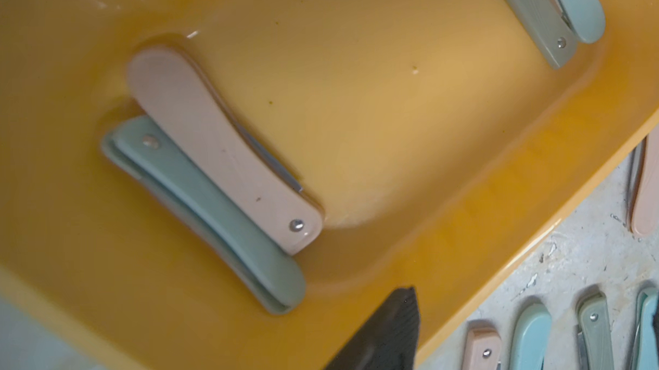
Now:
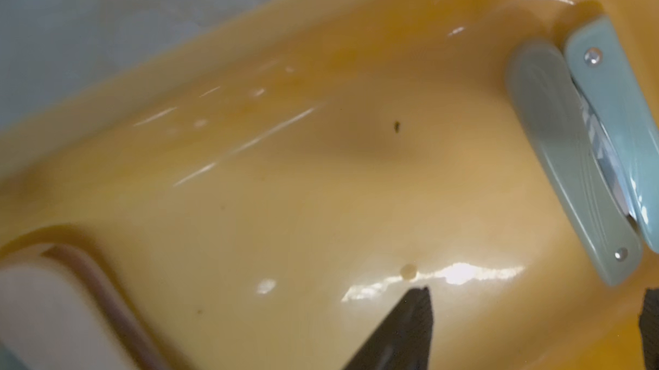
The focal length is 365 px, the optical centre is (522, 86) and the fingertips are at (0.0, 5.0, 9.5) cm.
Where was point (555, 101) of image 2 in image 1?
out of view
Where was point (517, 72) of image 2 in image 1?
out of view
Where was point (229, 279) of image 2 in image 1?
[291, 79]
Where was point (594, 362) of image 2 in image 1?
[560, 125]
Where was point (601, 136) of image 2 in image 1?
out of view
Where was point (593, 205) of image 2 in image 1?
[536, 7]
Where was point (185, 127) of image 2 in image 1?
out of view
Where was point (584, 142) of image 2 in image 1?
out of view
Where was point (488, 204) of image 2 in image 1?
[463, 17]
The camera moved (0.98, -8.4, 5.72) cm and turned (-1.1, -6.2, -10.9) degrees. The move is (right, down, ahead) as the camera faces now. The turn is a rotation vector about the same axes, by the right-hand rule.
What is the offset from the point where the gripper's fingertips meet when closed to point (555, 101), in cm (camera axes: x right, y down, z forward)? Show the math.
In image 1: out of view, so can't triangulate
Depth by eye ~ 13.2 cm
Right of the camera = (x - centre x) * depth / focal length = (555 - 522) * 13.2 / 365 = 1.2 cm
Down from the camera = (y - centre y) * depth / focal length = (101 - 86) * 13.2 / 365 = 0.5 cm
Offset = (right, down, depth) - fingertips = (1.2, 0.5, 13.2) - (0.0, 5.0, 9.5) = (1.2, -4.5, 3.7) cm
If I closed now, would that point be between the fingertips? no
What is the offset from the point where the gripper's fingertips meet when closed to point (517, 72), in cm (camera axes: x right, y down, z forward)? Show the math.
In image 1: out of view, so can't triangulate
Depth by eye ~ 12.7 cm
Right of the camera = (x - centre x) * depth / focal length = (517 - 522) * 12.7 / 365 = -0.2 cm
Down from the camera = (y - centre y) * depth / focal length = (72 - 86) * 12.7 / 365 = -0.5 cm
Offset = (right, down, depth) - fingertips = (-0.2, -0.5, 12.7) - (0.0, 5.0, 9.5) = (-0.2, -5.5, 3.2) cm
If I closed now, would that point be between the fingertips? no
